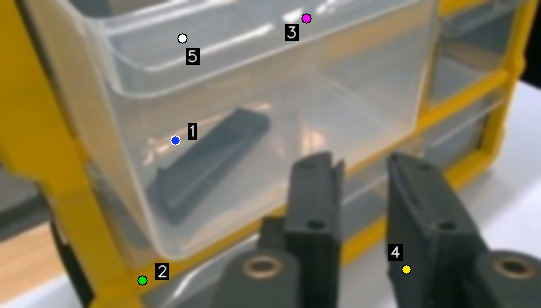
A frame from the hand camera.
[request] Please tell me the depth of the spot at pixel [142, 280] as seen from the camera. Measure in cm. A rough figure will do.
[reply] The estimated depth of the spot at pixel [142, 280] from the camera is 26 centimetres.
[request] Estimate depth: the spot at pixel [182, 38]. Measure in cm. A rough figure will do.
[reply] The spot at pixel [182, 38] is at a depth of 10 centimetres.
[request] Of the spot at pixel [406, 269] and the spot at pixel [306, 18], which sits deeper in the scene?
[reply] Of the two, the spot at pixel [406, 269] and the spot at pixel [306, 18], the farther is the spot at pixel [306, 18].
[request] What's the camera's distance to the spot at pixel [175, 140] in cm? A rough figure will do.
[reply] The distance between the lens and the spot at pixel [175, 140] is 13 centimetres.
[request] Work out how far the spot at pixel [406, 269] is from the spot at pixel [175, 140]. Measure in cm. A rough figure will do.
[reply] The spot at pixel [175, 140] lies at a distance from the spot at pixel [406, 269] of about 7 centimetres.
